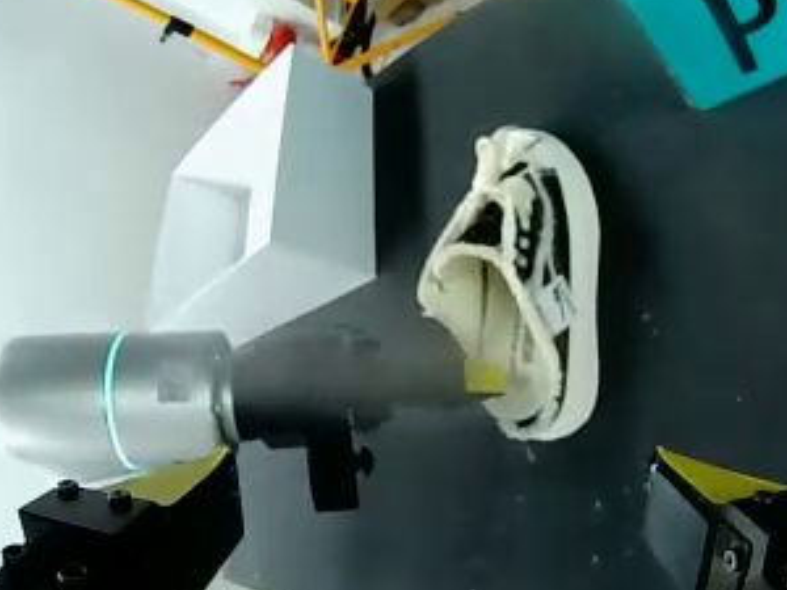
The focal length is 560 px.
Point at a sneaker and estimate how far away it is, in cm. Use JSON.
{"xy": [510, 268], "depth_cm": 37.6}
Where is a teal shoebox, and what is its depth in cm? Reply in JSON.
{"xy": [748, 27], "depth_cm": 31.2}
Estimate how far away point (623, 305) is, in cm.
41.0
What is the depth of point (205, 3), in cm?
201.4
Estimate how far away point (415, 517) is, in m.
0.489
